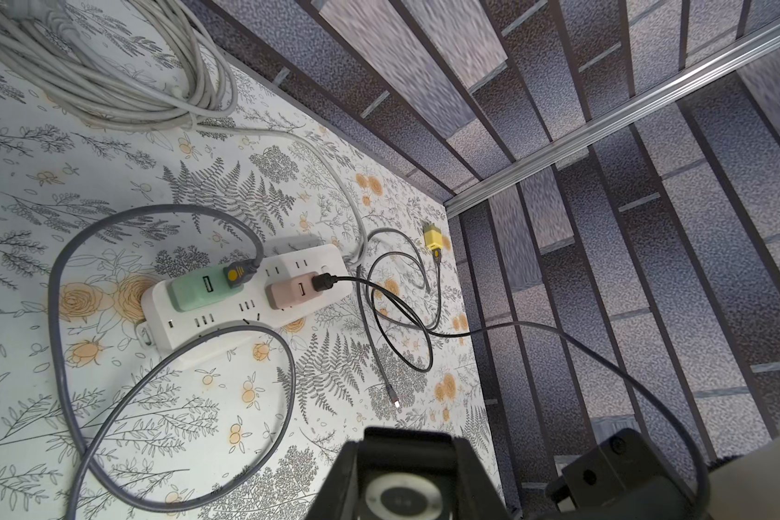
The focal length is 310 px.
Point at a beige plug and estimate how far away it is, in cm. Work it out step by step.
Location: (293, 292)
Edge pixels: (268, 298), (312, 286)
Apparent size = sqrt((312 - 268)**2 + (298 - 286)**2) = 46 px
Actual size ~ 4.8 cm
Depth = focal length * actual size / apparent size = 310 * 4.8 / 46 = 32.3 cm
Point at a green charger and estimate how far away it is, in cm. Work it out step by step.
Location: (200, 287)
Edge pixels: (199, 269), (210, 304)
Apparent size = sqrt((210 - 199)**2 + (304 - 269)**2) = 37 px
Actual size ~ 2.8 cm
Depth = focal length * actual size / apparent size = 310 * 2.8 / 37 = 23.5 cm
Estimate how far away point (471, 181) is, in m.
0.856
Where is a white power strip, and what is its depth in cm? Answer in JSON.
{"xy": [176, 328], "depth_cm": 26.4}
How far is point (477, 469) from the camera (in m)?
0.078
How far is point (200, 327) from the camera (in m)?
0.279
